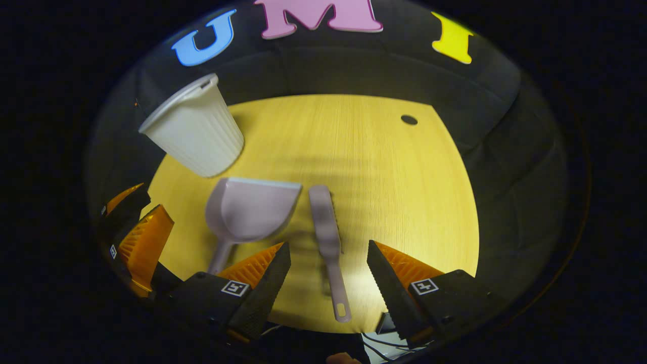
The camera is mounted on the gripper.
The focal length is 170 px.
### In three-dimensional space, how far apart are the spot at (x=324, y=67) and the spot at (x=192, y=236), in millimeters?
Approx. 600 mm

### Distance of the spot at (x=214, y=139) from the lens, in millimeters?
Approx. 272 mm

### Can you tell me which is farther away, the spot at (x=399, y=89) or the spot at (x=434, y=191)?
The spot at (x=399, y=89)

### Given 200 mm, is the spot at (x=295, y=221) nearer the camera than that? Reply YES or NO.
NO

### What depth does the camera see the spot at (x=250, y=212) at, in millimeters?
Approx. 294 mm

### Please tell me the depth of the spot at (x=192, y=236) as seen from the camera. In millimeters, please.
Approx. 269 mm

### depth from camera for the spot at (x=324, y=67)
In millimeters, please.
Approx. 333 mm

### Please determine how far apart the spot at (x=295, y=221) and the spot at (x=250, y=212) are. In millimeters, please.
Approx. 97 mm

